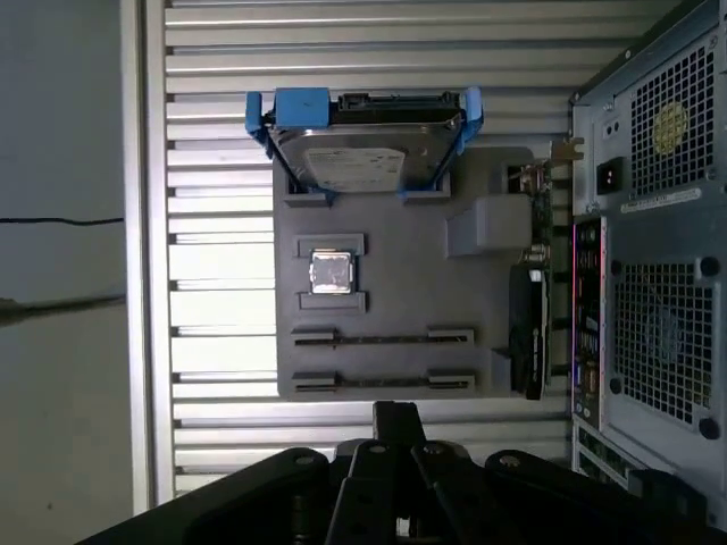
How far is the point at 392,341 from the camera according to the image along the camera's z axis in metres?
0.368

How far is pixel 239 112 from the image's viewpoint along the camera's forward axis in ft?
1.240

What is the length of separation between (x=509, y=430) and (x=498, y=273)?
135 millimetres

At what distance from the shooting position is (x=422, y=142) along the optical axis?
0.244 metres

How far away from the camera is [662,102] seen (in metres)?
0.279

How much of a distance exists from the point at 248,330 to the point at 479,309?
195 mm

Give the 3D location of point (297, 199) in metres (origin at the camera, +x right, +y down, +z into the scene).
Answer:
(-0.050, -0.058, 0.334)

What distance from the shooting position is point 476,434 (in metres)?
0.379

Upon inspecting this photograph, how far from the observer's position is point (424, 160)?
0.278 metres

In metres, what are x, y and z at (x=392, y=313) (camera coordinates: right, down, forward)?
(0.023, 0.030, 0.370)

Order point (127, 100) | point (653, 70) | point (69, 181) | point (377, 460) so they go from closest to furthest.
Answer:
point (377, 460), point (653, 70), point (127, 100), point (69, 181)

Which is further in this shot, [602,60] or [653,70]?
[602,60]

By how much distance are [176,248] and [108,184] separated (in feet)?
3.401

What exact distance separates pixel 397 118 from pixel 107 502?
1.417m

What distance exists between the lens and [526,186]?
31.7 cm

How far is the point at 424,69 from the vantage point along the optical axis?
37.7cm

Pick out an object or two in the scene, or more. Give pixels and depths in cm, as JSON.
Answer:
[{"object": "ram", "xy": [382, 338], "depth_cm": 36.8}, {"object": "grey holder", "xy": [419, 284], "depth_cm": 37.0}]

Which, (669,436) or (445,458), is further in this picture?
(669,436)
